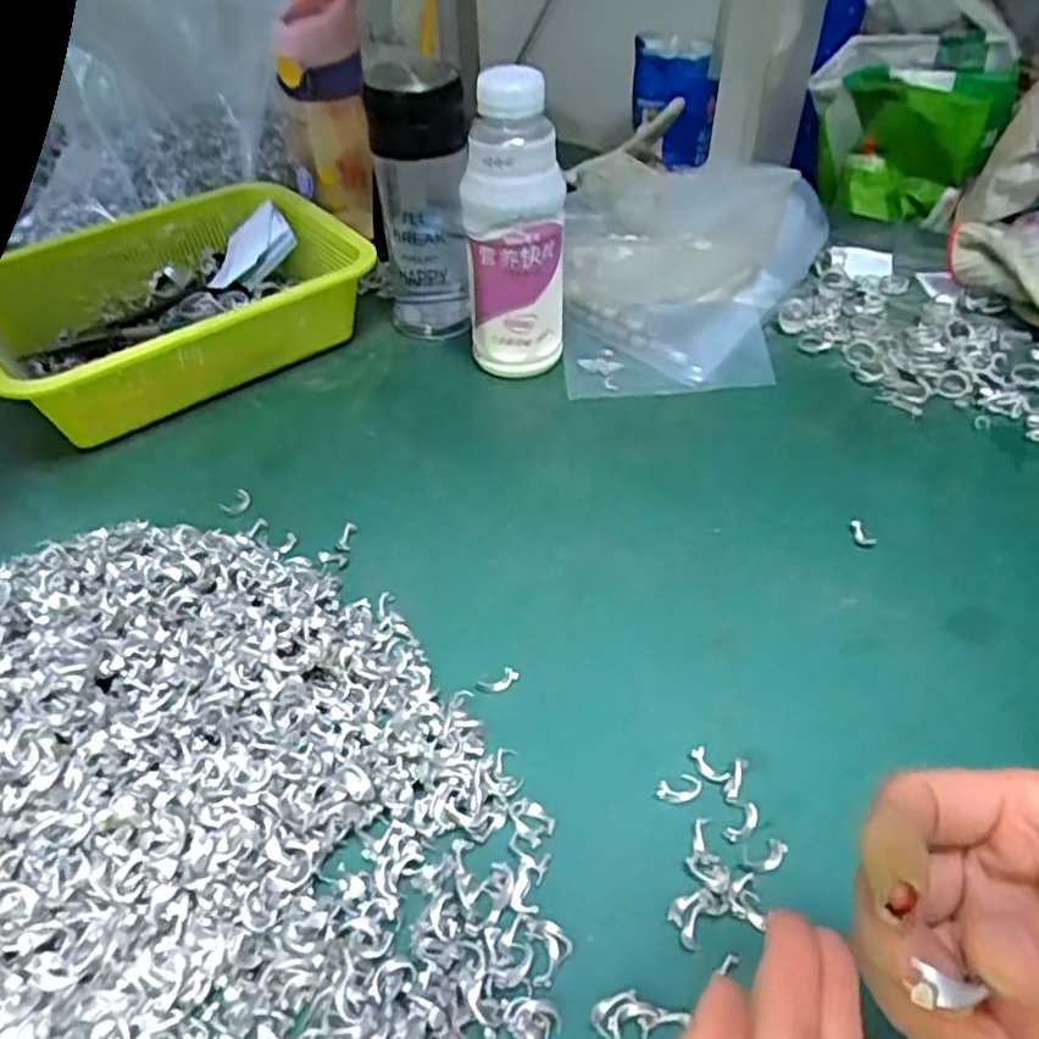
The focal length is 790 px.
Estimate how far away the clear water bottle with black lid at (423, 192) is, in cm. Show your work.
Edges: (408, 49), (436, 338)
Actual size ≈ 21.5 cm
Apparent size = √((436 − 408)² + (338 − 49)²) = 290 px
Distance from the camera = focal length × actual size ÷ apparent size = 790 × 21.5 ÷ 290 = 58.6 cm
